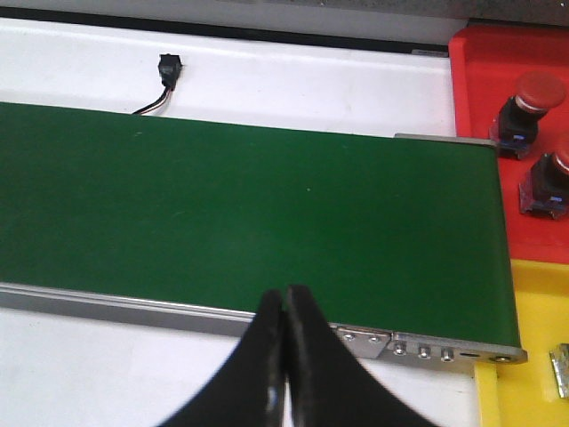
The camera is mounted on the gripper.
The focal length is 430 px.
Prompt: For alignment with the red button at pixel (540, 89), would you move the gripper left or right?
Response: Relative to the end effector, the red button at pixel (540, 89) falls on the right.

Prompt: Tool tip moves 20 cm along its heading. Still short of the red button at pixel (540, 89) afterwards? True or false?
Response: true

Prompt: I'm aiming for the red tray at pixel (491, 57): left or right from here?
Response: In this image, the red tray at pixel (491, 57) sits on the gripper's right.

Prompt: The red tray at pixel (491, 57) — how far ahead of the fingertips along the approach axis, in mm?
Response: The red tray at pixel (491, 57) lies ahead of the gripper tips, along the gripper axis, by 374 mm.

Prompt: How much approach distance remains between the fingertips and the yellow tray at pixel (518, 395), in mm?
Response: The forward offset of the yellow tray at pixel (518, 395) from the gripper's fingertips along the approach axis is 139 mm.

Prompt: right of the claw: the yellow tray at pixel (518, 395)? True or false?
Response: true

